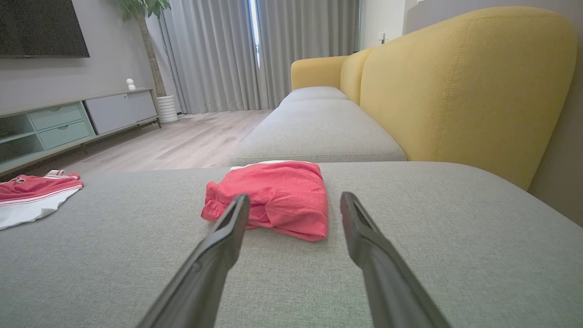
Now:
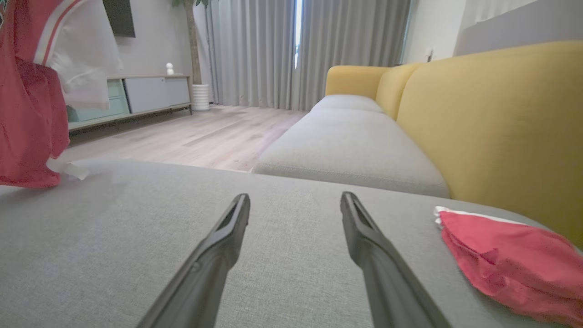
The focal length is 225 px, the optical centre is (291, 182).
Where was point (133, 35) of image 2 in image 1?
[87, 55]
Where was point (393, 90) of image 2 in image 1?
[353, 76]
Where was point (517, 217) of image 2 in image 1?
[459, 166]
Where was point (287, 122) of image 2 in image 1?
[258, 121]
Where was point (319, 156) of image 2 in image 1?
[287, 143]
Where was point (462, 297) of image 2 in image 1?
[403, 226]
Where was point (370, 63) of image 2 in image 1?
[330, 53]
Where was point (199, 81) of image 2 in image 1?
[163, 93]
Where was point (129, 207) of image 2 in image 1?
[112, 208]
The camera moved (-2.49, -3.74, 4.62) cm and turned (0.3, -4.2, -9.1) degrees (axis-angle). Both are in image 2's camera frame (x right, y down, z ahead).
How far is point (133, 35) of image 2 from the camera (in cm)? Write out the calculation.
Match in image 1: (87, 55)
Lens distortion: too large to triangulate
Depth ≈ 226.0 cm
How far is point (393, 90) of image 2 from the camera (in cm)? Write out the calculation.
Match in image 1: (353, 76)
Lens distortion: small
With the camera's turn undone = (353, 76) rotated by (-0.3, 4.2, 9.1) degrees = (387, 87)
Disparity in x = 387 − 393 = -6 px, too small to triangulate
Depth ≈ 161.5 cm
